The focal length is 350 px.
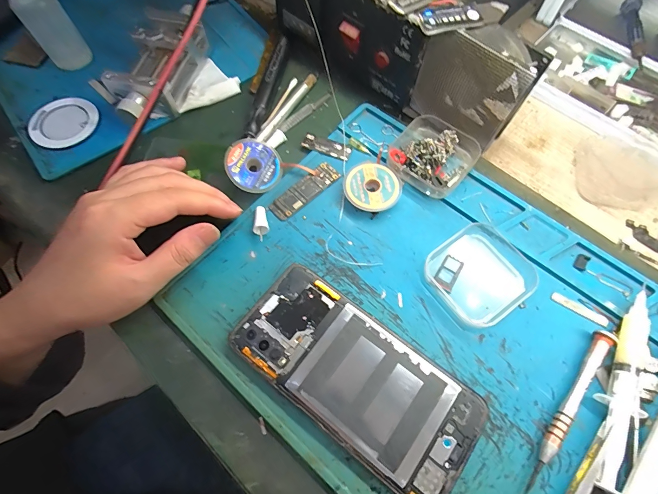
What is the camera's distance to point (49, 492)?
1.178ft

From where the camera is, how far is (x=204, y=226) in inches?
9.29

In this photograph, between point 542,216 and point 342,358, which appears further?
point 542,216

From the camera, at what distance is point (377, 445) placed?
0.209 meters

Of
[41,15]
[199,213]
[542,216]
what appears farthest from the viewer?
[41,15]

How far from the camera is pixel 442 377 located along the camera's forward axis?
0.740ft

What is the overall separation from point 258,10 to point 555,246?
0.378m

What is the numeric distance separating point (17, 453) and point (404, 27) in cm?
61.4

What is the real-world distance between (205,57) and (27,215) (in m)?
0.211

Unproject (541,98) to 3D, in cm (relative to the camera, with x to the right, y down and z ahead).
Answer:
(19.4, -13.5, 32.2)

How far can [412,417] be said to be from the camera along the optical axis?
21.5 centimetres

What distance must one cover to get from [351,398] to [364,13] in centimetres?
27.9

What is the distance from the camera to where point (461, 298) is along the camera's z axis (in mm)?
253

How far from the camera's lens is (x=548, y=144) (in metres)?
0.316

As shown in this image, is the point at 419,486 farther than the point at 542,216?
No

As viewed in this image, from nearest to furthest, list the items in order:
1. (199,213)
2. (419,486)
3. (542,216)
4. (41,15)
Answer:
(419,486)
(199,213)
(542,216)
(41,15)

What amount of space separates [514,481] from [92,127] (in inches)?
16.36

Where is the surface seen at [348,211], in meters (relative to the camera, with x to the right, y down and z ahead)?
(0.015, -0.028, 0.281)

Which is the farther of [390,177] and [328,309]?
[390,177]

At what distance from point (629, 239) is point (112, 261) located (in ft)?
1.224

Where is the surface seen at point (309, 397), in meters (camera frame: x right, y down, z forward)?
(-0.012, 0.094, 0.221)

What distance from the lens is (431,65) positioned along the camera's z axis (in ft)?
0.889

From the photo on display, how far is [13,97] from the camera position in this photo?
1.058 ft
